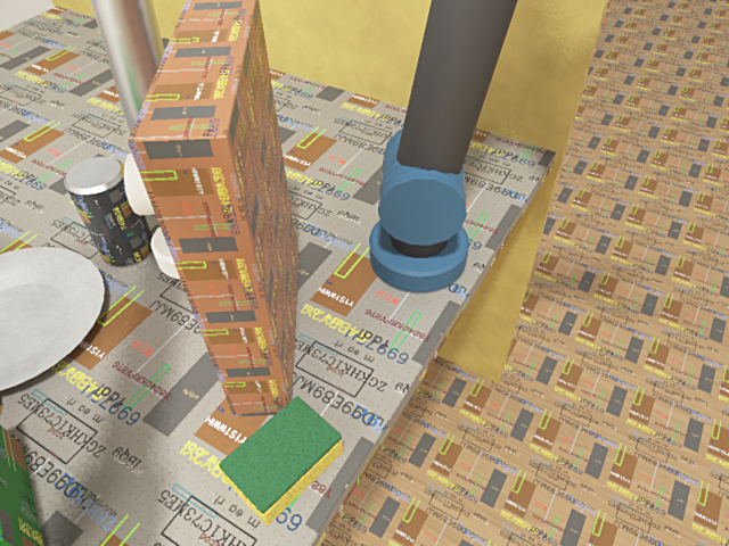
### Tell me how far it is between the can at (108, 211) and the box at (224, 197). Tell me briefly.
That's roughly 13.5 inches.

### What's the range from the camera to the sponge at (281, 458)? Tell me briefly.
Roughly 19.5 inches from the viewpoint.

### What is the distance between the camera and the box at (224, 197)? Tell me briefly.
It's 14.1 inches away.

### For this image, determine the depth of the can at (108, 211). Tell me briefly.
I'd say 25.0 inches.

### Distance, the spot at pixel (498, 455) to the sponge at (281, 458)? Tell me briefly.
roughly 31.7 inches

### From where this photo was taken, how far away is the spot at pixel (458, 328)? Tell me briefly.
Roughly 49.1 inches from the viewpoint.

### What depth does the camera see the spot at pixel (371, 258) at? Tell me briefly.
Around 26.6 inches.

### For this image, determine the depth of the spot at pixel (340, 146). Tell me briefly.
34.1 inches from the camera.

